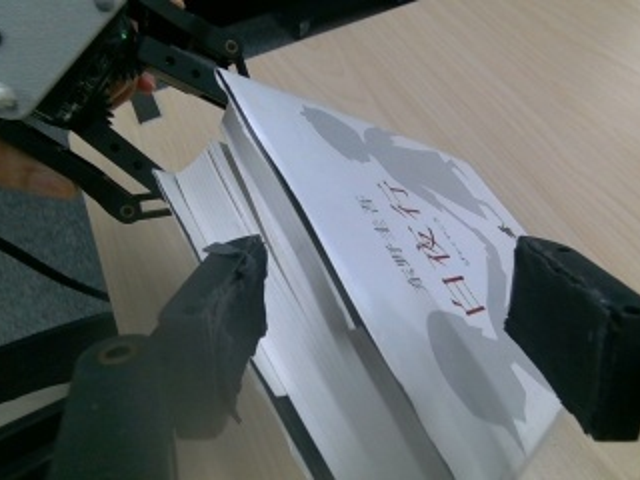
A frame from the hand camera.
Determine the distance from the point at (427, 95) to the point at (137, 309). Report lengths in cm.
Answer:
29.9 centimeters
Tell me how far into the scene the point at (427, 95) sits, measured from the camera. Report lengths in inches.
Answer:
15.4 inches
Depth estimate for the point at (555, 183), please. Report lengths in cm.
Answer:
33.0 centimeters
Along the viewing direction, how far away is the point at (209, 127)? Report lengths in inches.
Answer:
15.3 inches
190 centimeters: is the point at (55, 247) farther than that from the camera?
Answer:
no
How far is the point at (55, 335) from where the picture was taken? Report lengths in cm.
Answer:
45.8 centimeters
